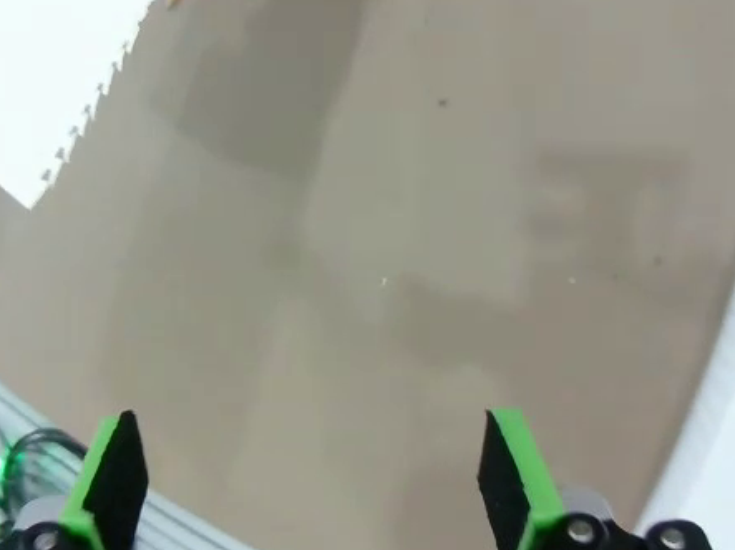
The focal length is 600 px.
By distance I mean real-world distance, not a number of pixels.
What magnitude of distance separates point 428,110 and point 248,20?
0.14 m

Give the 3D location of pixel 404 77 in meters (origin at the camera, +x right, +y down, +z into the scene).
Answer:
(0.023, -0.120, 0.352)

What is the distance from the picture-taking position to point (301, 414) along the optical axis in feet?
1.29

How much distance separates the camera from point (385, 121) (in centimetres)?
35.8

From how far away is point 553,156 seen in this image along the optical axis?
327 millimetres

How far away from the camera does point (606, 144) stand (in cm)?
31.6

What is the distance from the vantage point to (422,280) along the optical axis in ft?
1.18

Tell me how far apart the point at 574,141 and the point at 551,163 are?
0.02 meters

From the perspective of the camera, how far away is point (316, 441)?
393mm

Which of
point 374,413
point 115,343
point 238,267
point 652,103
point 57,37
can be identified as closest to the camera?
point 57,37

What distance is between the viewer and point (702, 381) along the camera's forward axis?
302 mm

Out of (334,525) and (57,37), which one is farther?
(334,525)

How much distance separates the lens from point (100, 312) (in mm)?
449

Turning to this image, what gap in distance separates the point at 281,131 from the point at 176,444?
9.72 inches

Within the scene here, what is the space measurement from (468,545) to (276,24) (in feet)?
1.20

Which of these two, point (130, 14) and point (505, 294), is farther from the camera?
point (505, 294)

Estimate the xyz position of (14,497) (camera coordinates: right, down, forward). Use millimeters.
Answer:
(-484, 316, 698)

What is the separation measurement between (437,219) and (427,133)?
51 mm

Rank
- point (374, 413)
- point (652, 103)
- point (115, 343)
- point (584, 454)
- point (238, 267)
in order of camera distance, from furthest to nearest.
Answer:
point (115, 343) > point (238, 267) > point (374, 413) > point (584, 454) > point (652, 103)

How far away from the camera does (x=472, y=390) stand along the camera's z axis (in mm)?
354

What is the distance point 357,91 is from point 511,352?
7.20 inches

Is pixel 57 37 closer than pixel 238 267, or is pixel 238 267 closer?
pixel 57 37

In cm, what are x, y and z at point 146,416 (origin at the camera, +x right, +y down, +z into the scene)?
(-17.1, 11.2, 44.2)
